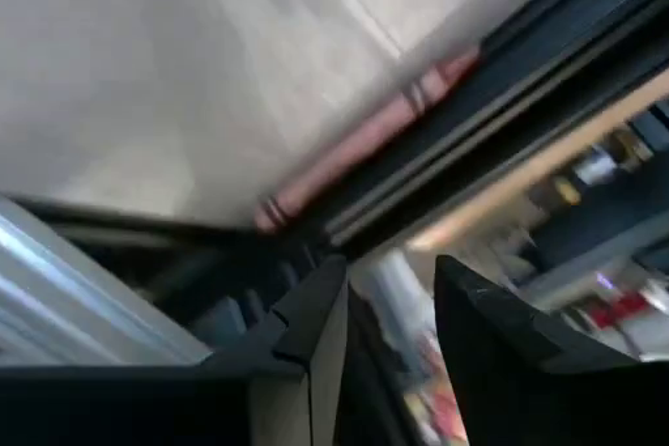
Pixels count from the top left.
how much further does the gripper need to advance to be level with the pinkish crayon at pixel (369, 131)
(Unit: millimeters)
41

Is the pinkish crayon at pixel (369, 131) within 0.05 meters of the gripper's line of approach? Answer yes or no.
yes

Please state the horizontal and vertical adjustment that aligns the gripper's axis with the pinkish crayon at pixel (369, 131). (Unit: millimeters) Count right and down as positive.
(-8, -31)

